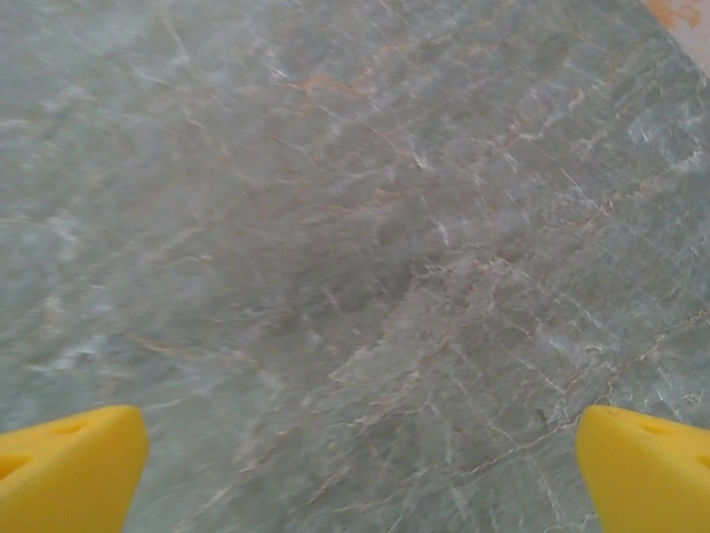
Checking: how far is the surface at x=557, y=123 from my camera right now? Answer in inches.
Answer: approximately 9.0 in
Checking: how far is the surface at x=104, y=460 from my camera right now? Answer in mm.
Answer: approximately 80 mm
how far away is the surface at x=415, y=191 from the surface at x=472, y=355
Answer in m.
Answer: approximately 0.085 m
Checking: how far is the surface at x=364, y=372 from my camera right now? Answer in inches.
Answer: approximately 7.4 in
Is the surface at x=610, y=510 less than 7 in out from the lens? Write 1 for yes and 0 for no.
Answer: 1
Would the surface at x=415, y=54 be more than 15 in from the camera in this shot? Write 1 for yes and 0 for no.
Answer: 0
